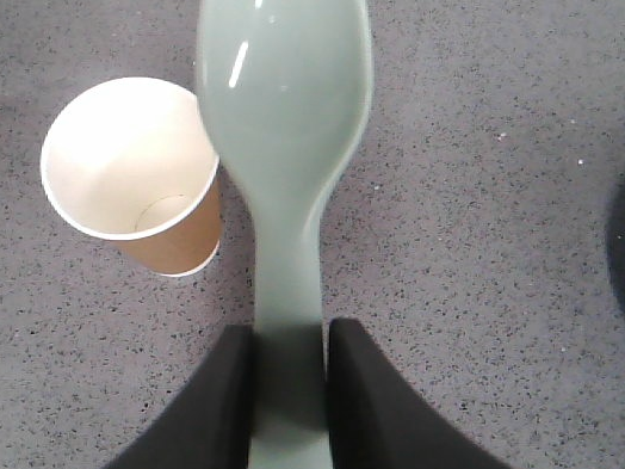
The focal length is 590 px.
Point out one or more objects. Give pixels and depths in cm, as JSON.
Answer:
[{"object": "mint-green spoon", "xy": [286, 109], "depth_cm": 15.4}]

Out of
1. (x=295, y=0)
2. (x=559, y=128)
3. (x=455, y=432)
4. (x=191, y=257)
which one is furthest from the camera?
(x=559, y=128)

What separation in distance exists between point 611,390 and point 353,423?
0.361m

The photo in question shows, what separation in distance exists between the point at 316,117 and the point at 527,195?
0.313 metres

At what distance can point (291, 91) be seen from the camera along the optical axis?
154 mm

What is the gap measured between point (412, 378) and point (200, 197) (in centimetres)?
18.4

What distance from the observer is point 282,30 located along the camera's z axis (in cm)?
15.3

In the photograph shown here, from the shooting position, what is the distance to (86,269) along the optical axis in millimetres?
402

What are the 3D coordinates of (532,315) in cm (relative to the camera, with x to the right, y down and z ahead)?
(14.5, 5.3, 39.9)

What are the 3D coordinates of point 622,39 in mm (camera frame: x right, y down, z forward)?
(244, -154, 473)

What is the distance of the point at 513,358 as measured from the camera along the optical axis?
0.389 metres

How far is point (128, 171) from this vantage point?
364 mm

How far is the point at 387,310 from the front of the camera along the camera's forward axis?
1.304 feet

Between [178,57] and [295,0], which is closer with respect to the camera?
[295,0]

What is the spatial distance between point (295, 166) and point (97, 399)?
11.29 inches

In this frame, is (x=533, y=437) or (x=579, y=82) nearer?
(x=533, y=437)

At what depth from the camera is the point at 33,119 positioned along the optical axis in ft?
1.440

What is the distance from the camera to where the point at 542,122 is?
44.7 cm
